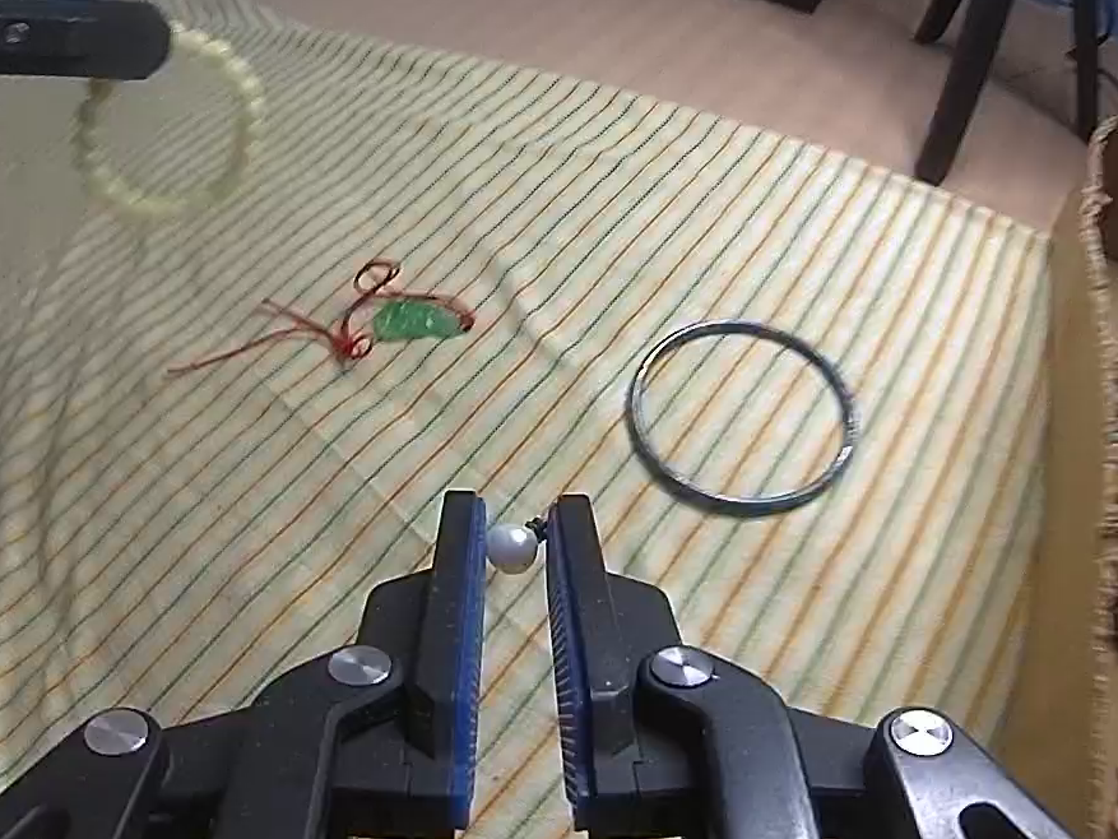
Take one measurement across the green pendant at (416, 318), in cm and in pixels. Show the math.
Real span ≈ 2.9 cm
Edge pixels: (373, 322), (458, 315)
Span in the image = √((458 - 373)² + (322 - 315)²) = 85 px
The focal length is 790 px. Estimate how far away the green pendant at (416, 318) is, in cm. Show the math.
Distance from the camera = focal length × real span / span in the image = 790 × 2.9 / 85 = 27.0 cm
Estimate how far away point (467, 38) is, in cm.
38.9
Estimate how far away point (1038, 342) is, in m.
0.230
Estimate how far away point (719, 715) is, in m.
0.068
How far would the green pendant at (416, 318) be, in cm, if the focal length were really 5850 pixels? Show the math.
Distance from the camera = focal length × real span / span in the image = 5850 × 2.9 / 85 = 199.6 cm
